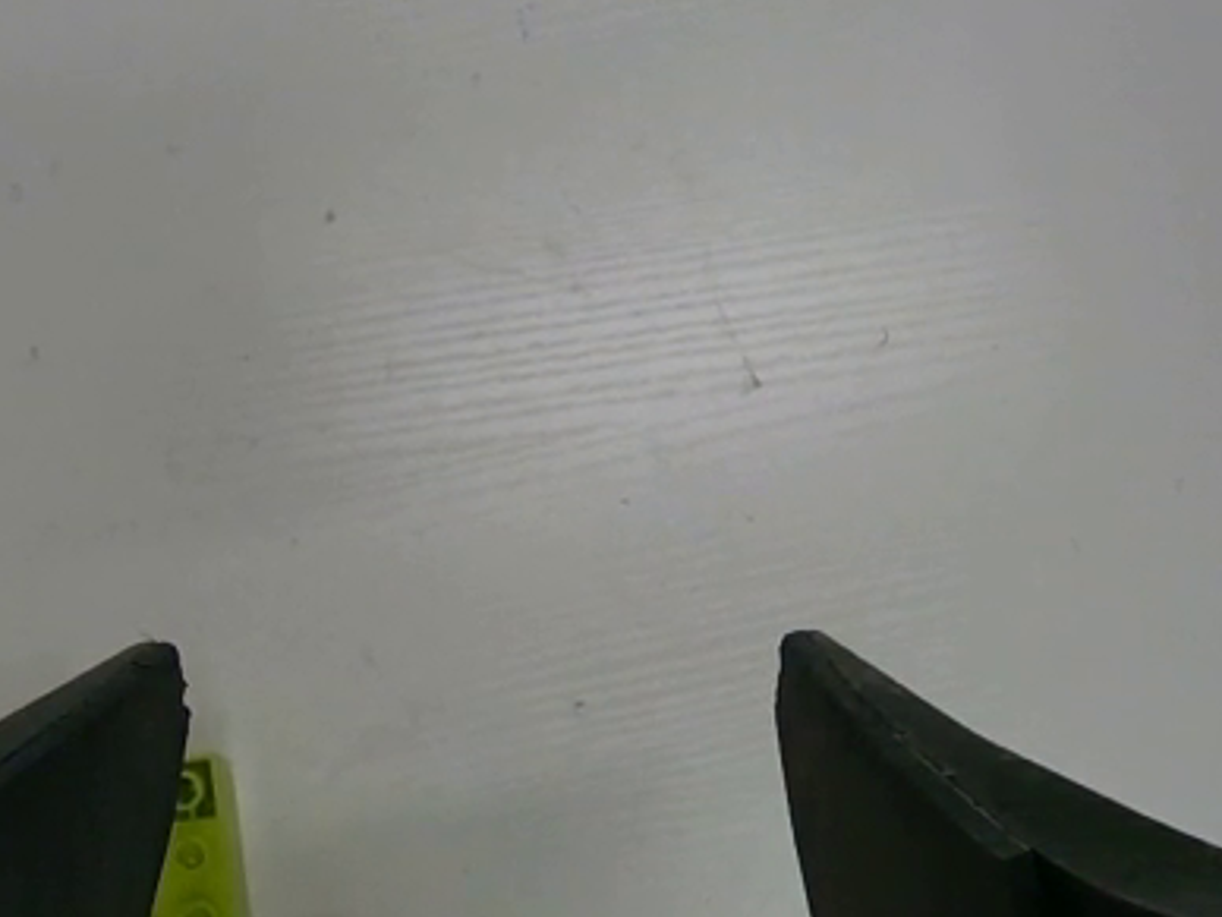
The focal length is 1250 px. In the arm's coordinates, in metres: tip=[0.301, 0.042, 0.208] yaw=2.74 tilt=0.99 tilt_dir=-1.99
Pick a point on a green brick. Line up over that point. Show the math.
Green brick: pixel (196, 905)
Spot straight below the gripper: (492, 653)
Gap right in the image ≈ -0.074 m
Gap up in the image ≈ -0.062 m
Image right, in the arm's axes = (cos(yaw), sin(yaw)) = (cos(2.74), sin(2.74)) = (-0.920, 0.391)
Image up, in the arm's axes = (-sin(yaw), cos(yaw)) = (-0.391, -0.920)
Move = gap right * image right + gap up * image up = -0.074 * (-0.920, 0.391) + (-0.062) * (-0.391, -0.920) = (0.092, 0.028) m
New position = tip + move = (0.301, 0.042) + (0.092, 0.028) = (0.393, 0.070) m
Distance to move = sqrt(0.092^2 + 0.028^2) = 0.096 m
Already lined up (within 0.02 m)? 0.096 >= 0.02, so no
